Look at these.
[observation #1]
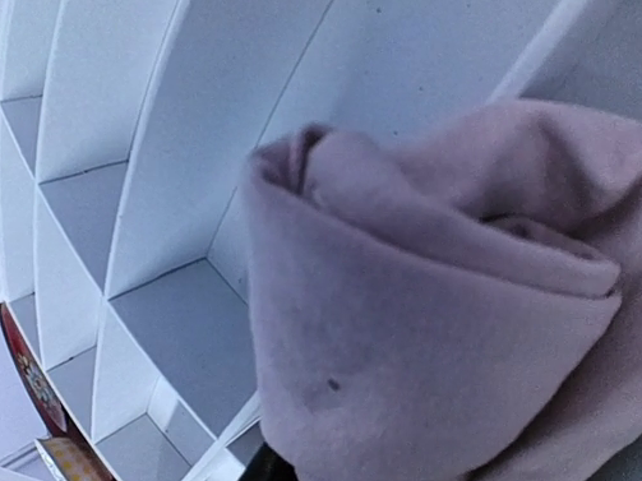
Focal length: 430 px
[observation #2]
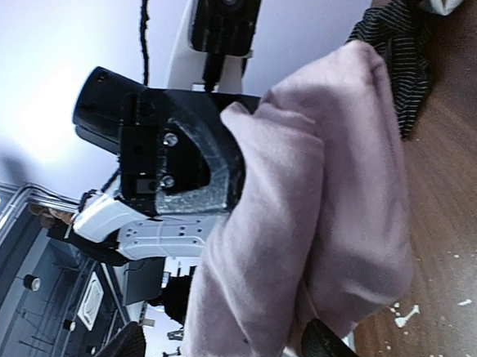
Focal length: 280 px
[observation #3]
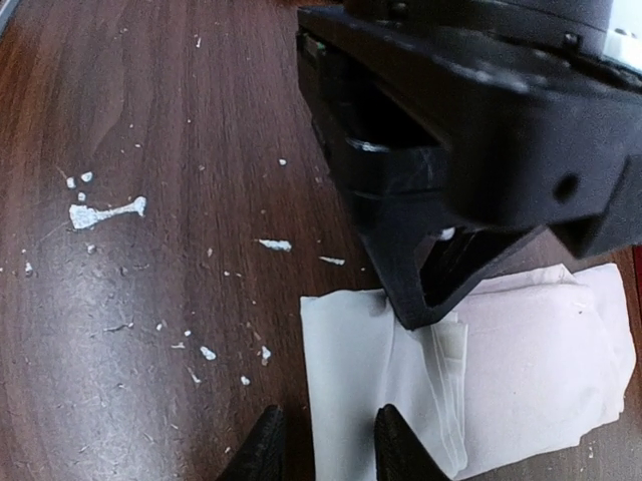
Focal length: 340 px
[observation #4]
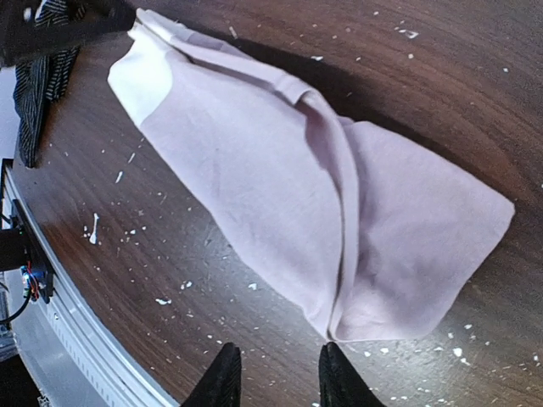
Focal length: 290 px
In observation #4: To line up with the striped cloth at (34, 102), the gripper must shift left.
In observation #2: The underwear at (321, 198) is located 61 millimetres from the end effector's fingertips.
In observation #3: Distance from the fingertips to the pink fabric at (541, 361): 114 millimetres.
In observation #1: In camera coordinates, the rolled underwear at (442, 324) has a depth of 57 millimetres.
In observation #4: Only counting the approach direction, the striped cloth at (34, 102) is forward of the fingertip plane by 226 millimetres.
